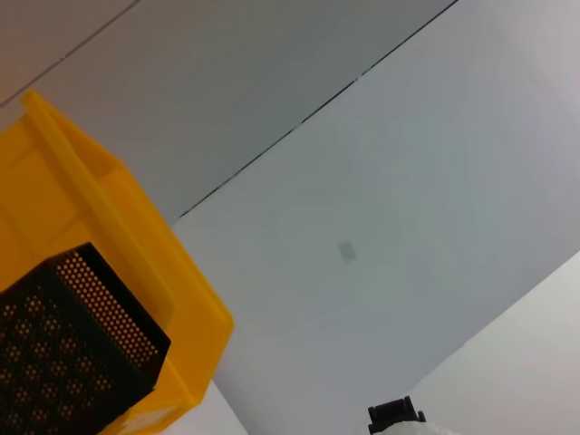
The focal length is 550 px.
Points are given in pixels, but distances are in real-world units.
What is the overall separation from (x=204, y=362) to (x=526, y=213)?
55.4 centimetres

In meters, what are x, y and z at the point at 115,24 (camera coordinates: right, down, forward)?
(-0.140, -0.163, 0.463)

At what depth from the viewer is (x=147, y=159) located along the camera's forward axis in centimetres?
65.5

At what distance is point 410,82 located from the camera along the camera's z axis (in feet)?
2.770

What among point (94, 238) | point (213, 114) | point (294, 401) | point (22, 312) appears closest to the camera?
point (22, 312)

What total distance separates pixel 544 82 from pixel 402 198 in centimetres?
27.2

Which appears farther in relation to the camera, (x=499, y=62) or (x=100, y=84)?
(x=499, y=62)

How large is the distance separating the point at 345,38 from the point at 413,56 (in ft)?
0.555

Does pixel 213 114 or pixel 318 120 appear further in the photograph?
pixel 318 120

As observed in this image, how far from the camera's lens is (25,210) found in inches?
13.94

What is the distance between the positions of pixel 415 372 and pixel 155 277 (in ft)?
1.777

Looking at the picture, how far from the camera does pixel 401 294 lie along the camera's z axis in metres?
0.784

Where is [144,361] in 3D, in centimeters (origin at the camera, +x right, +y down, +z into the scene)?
(-7.3, 7.4, 29.3)

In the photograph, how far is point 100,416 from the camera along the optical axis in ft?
0.766

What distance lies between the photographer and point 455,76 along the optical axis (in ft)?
2.755

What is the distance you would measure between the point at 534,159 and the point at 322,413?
47.2cm

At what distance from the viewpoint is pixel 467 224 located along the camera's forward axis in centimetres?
79.5

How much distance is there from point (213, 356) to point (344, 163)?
1.518ft

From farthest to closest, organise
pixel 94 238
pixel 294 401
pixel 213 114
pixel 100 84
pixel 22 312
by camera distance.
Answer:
pixel 294 401
pixel 213 114
pixel 100 84
pixel 94 238
pixel 22 312

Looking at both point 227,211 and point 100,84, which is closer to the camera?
point 100,84

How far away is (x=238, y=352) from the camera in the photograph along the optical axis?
79.0cm

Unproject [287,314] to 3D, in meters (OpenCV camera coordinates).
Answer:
(0.006, 0.135, 0.793)

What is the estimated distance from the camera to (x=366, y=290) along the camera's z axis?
0.789 meters
